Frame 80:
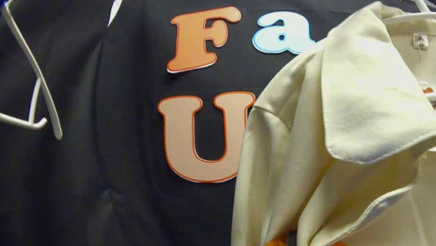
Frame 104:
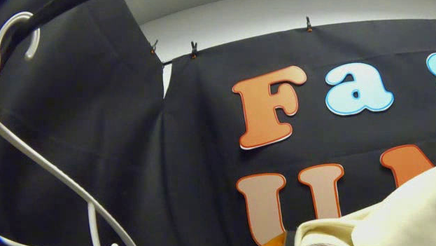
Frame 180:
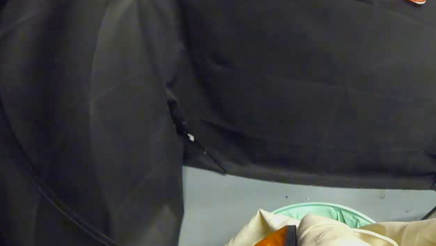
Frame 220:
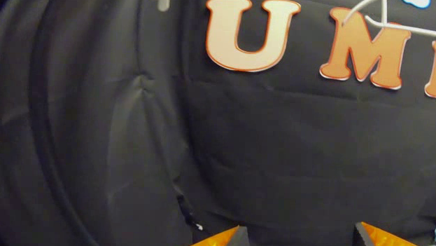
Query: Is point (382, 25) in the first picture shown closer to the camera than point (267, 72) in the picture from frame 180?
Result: yes
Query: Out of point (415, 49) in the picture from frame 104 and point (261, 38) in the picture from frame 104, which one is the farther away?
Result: point (261, 38) in the picture from frame 104
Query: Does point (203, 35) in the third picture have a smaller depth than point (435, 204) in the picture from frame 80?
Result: no
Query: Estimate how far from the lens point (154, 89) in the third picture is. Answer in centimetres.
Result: 83.9 cm
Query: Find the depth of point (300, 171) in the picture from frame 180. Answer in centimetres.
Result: 102.2 cm
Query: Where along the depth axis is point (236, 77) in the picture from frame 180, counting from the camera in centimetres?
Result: 81.5 cm
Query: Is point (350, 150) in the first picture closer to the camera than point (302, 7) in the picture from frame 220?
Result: yes
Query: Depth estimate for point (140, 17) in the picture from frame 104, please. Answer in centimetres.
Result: 209.0 cm
